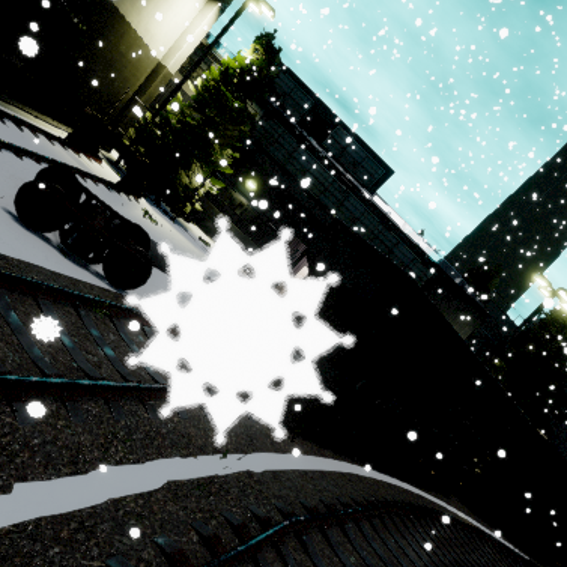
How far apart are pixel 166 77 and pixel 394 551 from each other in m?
23.3

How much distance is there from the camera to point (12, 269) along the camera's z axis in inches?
298

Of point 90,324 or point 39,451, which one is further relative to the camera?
point 90,324

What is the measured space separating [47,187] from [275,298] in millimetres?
10554

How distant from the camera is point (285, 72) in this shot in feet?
99.8

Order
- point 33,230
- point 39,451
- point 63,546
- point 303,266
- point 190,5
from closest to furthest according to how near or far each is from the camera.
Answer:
point 63,546 < point 39,451 < point 33,230 < point 190,5 < point 303,266

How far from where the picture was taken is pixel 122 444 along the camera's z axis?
5.98 m

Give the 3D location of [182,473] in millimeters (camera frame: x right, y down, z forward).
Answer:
(-1412, 2661, 6518)

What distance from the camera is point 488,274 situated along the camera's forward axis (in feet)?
139

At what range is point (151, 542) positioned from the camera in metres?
4.84

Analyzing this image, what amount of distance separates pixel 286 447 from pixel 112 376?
4608 mm

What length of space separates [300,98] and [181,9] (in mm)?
9622

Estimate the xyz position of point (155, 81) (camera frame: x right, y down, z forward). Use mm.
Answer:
(-6185, -9619, 24376)

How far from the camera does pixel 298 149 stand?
27.8 meters

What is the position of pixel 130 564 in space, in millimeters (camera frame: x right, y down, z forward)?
(-1446, 2650, 4310)

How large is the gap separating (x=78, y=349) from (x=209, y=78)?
2018 cm

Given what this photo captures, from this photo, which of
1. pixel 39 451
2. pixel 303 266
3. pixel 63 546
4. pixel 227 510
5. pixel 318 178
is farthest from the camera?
pixel 303 266

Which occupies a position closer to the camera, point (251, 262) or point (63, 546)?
point (251, 262)

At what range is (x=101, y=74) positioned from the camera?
21.3m

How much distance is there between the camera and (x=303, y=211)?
2779cm

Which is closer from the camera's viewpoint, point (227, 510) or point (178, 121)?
point (227, 510)

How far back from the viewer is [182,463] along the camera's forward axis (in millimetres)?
6708

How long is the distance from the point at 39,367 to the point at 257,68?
815 inches
